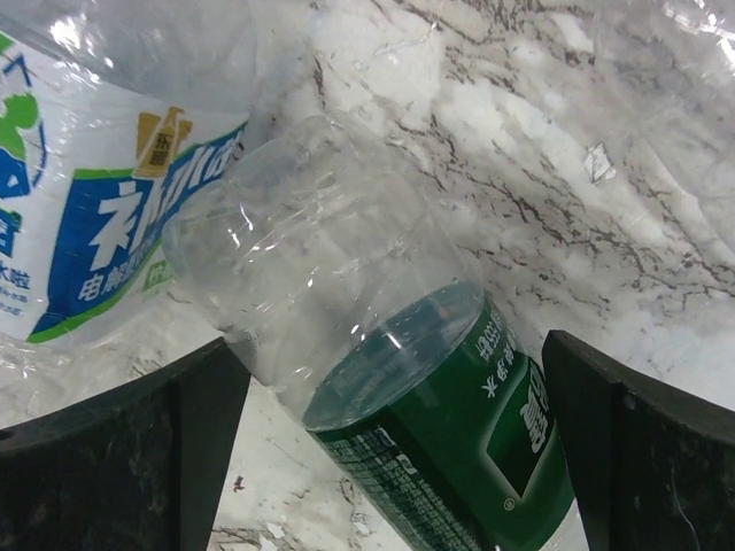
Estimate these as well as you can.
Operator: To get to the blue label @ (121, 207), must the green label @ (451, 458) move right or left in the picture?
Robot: left
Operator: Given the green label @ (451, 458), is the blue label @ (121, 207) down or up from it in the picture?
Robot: up
